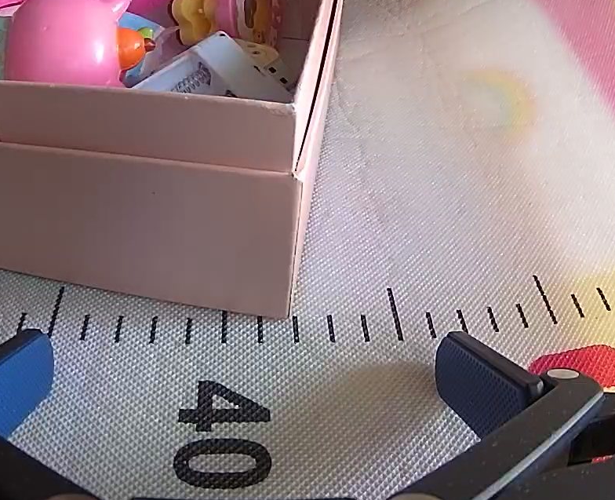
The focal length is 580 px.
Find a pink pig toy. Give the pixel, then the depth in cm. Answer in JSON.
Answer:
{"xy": [69, 45], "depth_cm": 16.1}

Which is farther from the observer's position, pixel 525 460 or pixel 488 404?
pixel 488 404

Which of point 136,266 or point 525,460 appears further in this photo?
point 136,266

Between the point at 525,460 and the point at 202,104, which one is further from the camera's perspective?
the point at 202,104

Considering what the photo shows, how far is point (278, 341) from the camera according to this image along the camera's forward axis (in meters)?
0.162

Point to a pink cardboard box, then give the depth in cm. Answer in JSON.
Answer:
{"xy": [47, 201], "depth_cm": 14.5}

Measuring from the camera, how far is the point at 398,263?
18.7 cm

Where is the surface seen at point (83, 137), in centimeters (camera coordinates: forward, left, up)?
(13.2, 5.3, 2.6)

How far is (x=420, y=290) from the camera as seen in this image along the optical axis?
0.586ft

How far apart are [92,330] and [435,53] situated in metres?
0.205

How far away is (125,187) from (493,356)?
0.094 m

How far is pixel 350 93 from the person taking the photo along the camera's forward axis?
261 mm

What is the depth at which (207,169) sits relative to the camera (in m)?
0.133

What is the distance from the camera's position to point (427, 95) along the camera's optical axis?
25.3 centimetres

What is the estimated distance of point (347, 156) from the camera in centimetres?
22.7

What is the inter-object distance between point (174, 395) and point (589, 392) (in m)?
0.102

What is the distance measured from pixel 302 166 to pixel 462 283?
73 mm

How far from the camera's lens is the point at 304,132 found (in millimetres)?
136

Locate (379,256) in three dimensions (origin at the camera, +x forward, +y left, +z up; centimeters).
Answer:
(18.9, -2.3, -0.2)
